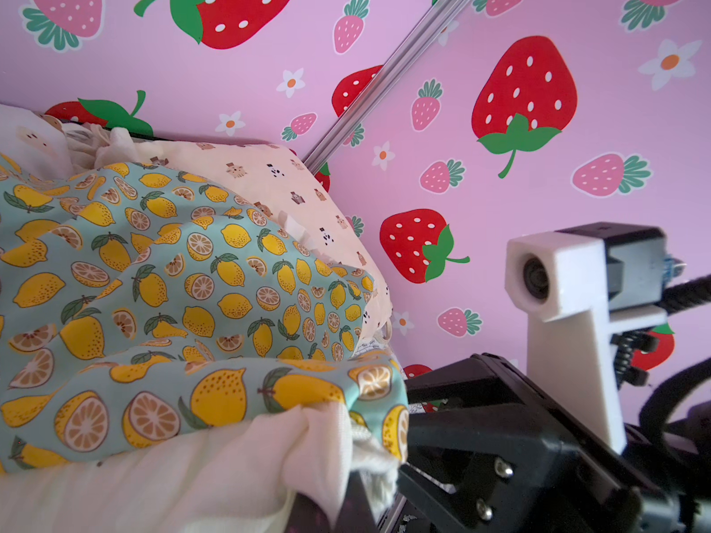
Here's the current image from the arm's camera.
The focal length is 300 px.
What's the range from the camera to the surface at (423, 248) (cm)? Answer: The camera is 72.0cm from the surface at (423, 248).
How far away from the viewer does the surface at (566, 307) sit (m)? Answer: Its depth is about 0.125m.
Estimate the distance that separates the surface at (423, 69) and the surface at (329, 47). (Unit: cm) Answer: The distance is about 22.4cm.
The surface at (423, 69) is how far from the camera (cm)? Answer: Roughly 67.0cm from the viewpoint.
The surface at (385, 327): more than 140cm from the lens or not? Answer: no
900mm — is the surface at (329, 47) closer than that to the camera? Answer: yes
